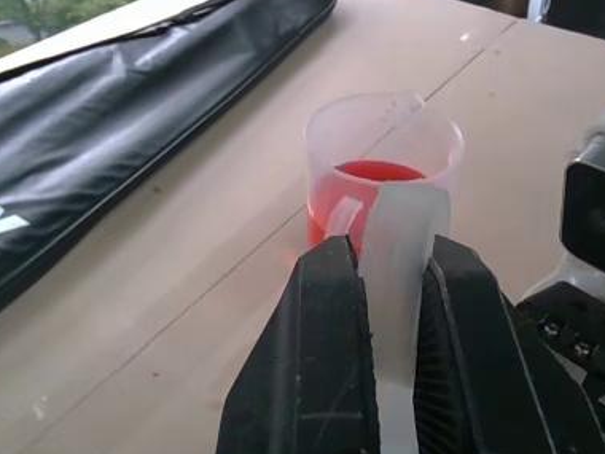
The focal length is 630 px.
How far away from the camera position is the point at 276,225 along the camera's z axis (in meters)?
0.414

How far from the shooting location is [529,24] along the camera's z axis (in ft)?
2.239

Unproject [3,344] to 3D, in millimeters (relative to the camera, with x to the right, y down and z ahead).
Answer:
(-154, 61, 328)

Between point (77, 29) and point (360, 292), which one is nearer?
point (360, 292)

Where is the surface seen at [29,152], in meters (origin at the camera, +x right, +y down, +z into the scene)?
(-0.194, -0.053, 0.450)

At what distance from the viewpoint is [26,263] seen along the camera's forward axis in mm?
371

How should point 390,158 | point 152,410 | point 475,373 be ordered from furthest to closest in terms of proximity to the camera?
1. point 390,158
2. point 152,410
3. point 475,373

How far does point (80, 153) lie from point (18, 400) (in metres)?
0.194

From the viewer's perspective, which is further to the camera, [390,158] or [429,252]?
[390,158]

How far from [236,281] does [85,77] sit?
25.2 cm

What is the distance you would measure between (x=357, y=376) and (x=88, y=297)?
1.047ft

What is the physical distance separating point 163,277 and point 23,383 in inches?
3.73

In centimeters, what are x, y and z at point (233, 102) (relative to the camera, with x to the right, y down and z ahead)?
(-5.5, -10.1, 51.2)

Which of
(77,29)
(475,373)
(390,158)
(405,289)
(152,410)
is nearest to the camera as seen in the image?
(475,373)

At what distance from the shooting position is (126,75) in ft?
1.689

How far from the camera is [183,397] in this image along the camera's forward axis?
319mm

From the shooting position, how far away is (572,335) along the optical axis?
19.3 cm

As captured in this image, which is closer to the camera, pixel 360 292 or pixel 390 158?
pixel 360 292

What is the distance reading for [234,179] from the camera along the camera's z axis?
0.444m

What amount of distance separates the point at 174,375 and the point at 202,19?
387mm

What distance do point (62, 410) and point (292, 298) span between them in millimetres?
268

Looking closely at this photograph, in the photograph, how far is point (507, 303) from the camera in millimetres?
75

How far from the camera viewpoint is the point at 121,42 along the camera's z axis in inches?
22.30
